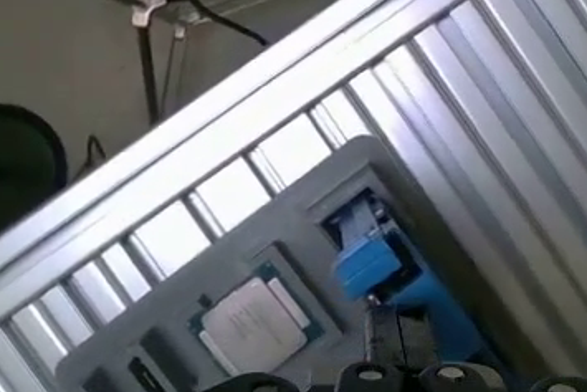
Operator: How wide must the gripper open to fit around the small white-silver chip? Roughly is fine.
Robot: Something like 5 cm.
